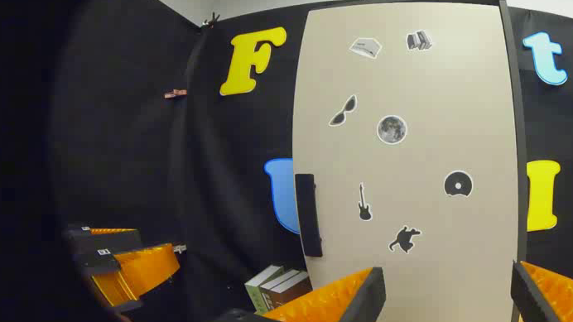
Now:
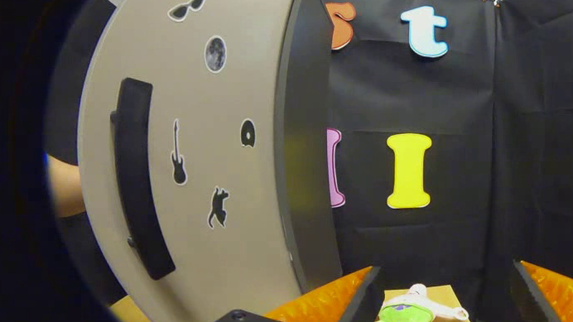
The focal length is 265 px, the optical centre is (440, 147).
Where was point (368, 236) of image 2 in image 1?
hidden
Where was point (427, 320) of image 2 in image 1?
out of view
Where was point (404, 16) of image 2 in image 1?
[526, 42]
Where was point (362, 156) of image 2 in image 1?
hidden
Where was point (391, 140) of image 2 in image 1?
[528, 167]
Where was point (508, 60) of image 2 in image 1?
out of view
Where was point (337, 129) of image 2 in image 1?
hidden
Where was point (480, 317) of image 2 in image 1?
out of view
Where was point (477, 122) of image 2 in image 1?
out of view
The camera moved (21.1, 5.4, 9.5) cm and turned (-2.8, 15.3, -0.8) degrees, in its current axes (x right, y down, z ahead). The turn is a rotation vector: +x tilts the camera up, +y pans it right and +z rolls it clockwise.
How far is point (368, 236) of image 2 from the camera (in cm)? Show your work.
Same point in image 1: hidden, so can't triangulate
Depth ≈ 84.5 cm
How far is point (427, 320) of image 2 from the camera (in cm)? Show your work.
Same point in image 1: out of view, so can't triangulate
Depth ≈ 47.2 cm
